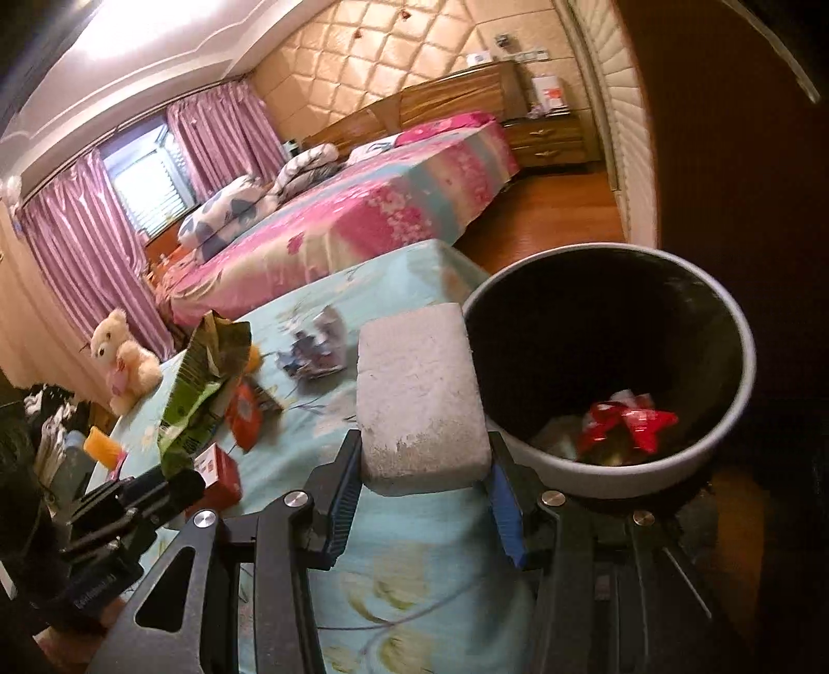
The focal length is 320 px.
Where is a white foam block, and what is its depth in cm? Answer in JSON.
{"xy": [420, 399], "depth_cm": 11.1}
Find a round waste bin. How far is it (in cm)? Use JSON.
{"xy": [604, 346], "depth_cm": 23.9}
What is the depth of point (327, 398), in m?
0.248
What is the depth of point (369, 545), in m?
0.151
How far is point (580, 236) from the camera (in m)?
1.119
